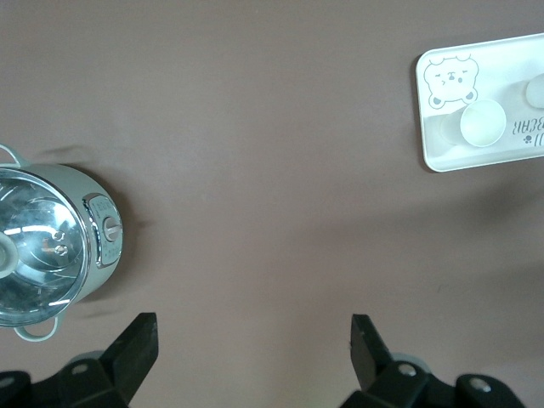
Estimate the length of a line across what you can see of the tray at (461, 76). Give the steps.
True span ~ 22.3 cm
Edges: (476, 43), (493, 163)
Apparent span = sqrt((493 - 476)**2 + (163 - 43)**2) = 121 px
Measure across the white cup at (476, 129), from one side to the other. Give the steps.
True span ~ 7.3 cm
Edges: (465, 106), (484, 146)
Apparent span = sqrt((484 - 465)**2 + (146 - 106)**2) = 44 px
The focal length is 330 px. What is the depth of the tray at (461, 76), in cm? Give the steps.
Depth = focal length * true span / apparent span = 330 * 22.3 / 121 = 60.8 cm
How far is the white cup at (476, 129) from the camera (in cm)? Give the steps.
Depth = focal length * true span / apparent span = 330 * 7.3 / 44 = 54.8 cm
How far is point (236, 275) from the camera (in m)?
0.640
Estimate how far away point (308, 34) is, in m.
0.588
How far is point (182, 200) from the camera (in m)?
0.618
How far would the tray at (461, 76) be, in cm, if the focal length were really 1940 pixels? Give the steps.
Depth = focal length * true span / apparent span = 1940 * 22.3 / 121 = 357.5 cm
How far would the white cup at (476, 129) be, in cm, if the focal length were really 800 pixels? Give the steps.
Depth = focal length * true span / apparent span = 800 * 7.3 / 44 = 132.7 cm
